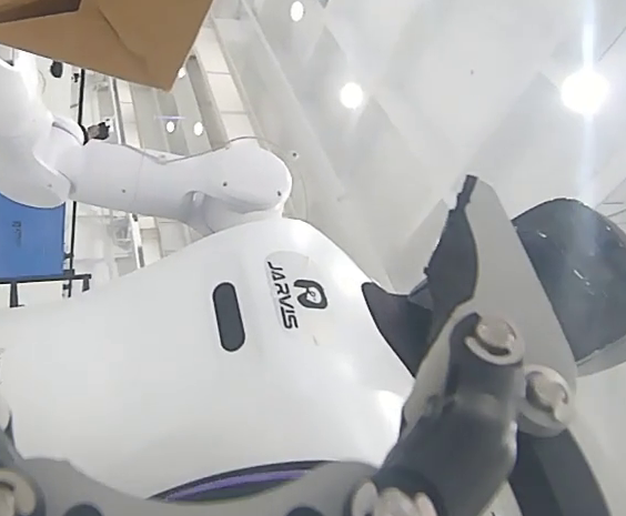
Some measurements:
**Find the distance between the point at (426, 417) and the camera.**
8.1 centimeters.

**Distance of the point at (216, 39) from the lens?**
687.7 centimeters.

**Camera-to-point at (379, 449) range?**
49.4 centimeters.

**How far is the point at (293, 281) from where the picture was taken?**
51.5 centimeters.

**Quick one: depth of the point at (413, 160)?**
527.3 centimeters.

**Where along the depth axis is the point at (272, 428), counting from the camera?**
46.8 centimeters.

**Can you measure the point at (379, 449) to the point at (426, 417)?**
43.7 centimeters.

